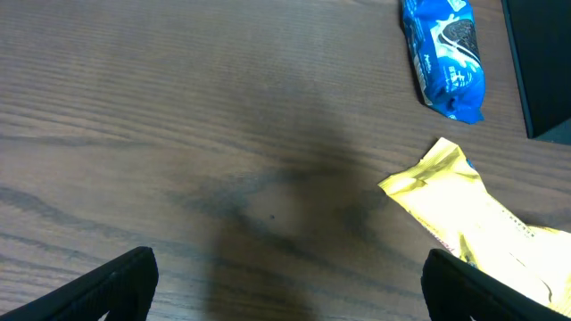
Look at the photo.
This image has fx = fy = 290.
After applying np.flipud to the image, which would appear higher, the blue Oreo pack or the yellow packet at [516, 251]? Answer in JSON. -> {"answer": "the yellow packet"}
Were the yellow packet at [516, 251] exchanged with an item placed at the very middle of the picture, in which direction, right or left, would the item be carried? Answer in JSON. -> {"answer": "right"}
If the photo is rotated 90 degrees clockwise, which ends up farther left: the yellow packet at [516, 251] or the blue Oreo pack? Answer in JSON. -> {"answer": "the yellow packet"}
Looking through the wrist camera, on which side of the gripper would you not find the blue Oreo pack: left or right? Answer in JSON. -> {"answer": "left"}
